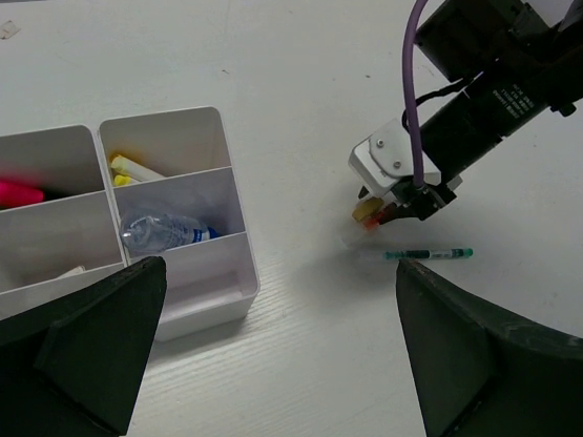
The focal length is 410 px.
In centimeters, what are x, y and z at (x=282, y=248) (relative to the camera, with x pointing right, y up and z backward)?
(-1.0, -3.2, -44.0)

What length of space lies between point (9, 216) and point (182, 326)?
0.497 feet

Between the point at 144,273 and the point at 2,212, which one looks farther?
the point at 2,212

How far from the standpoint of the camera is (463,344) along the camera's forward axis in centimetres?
8.8

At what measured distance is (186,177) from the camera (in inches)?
12.87

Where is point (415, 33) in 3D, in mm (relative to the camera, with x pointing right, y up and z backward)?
(97, 145, -321)

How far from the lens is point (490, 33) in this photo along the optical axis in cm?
29.4

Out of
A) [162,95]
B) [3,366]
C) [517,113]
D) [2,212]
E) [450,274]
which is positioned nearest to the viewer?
[3,366]

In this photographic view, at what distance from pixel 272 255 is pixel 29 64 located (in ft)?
1.207

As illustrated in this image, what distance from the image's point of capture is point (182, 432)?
13.42 inches

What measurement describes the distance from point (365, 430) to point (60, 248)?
312mm

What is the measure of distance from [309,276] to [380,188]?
155 millimetres

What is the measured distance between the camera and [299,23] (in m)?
0.624

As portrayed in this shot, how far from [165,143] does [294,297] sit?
0.193 meters

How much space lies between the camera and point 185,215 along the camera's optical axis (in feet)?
1.174

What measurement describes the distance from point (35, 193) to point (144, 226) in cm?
10.7

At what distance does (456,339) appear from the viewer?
0.092 m

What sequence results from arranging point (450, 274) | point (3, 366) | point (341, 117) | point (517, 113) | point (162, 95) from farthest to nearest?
1. point (341, 117)
2. point (162, 95)
3. point (450, 274)
4. point (517, 113)
5. point (3, 366)

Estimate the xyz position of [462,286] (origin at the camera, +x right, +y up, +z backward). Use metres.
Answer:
(0.194, -0.077, -0.463)

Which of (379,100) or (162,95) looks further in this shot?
(379,100)

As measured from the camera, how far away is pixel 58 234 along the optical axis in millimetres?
330

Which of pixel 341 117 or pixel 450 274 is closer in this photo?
pixel 450 274

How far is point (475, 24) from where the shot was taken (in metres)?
0.295
